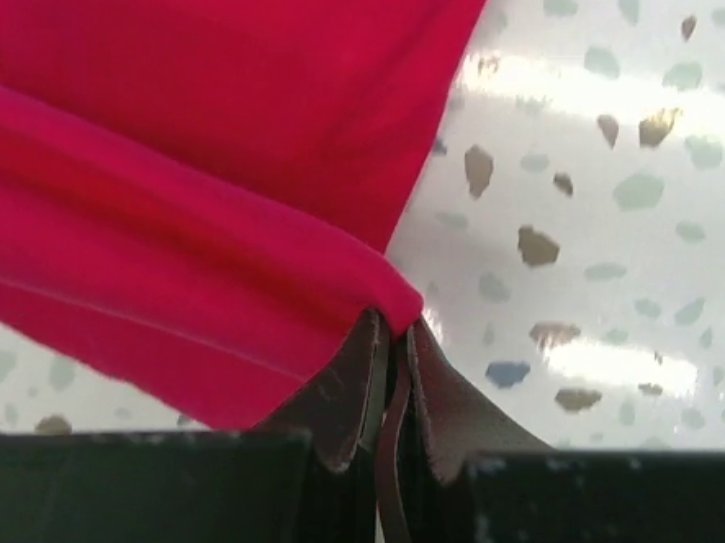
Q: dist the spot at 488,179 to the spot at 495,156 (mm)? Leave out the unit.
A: 10
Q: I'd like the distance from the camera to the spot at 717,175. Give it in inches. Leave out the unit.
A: 9.8
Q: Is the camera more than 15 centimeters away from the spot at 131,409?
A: yep
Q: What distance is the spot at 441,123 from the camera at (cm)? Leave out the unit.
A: 26.3
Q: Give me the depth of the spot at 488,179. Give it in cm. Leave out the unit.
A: 26.5
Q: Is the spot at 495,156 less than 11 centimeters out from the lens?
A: nope
